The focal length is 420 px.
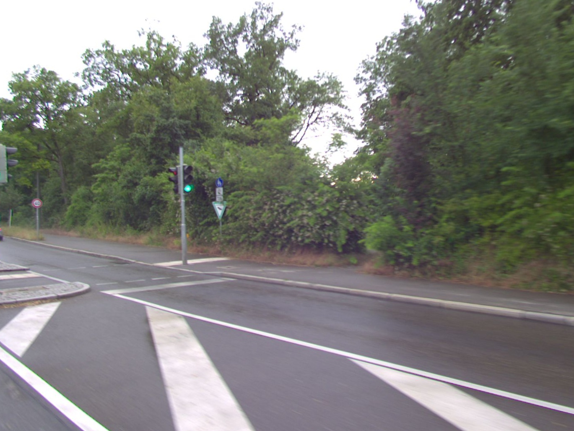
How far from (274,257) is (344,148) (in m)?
4.80

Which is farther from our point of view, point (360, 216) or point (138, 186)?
point (138, 186)

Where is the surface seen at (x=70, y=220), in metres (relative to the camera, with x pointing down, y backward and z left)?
(0.44, -41.18, 21.39)

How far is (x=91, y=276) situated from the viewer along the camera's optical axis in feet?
37.3

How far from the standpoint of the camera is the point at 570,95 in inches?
289

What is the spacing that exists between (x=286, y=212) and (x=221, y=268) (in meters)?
3.11

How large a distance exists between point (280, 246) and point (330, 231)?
6.35 feet

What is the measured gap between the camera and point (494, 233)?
32.8ft

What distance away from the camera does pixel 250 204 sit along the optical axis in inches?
628

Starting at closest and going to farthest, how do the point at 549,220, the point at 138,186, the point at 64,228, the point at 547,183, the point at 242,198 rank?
the point at 549,220
the point at 547,183
the point at 242,198
the point at 138,186
the point at 64,228

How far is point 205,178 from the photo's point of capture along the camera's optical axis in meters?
17.9

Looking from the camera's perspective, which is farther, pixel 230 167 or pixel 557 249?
pixel 230 167

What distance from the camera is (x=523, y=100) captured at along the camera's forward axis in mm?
8641

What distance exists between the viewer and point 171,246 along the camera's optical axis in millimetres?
20865

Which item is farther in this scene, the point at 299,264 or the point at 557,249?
the point at 299,264

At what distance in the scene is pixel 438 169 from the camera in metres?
10.7

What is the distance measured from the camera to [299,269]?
12229 millimetres

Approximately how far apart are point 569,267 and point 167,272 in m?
9.97

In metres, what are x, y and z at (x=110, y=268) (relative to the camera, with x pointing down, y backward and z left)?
(1.65, -13.38, 5.64)

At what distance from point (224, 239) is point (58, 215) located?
41338 millimetres

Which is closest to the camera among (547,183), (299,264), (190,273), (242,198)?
(547,183)

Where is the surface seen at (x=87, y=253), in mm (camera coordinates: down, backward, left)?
(1631, -18595, 8902)

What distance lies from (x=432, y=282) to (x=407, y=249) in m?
1.07
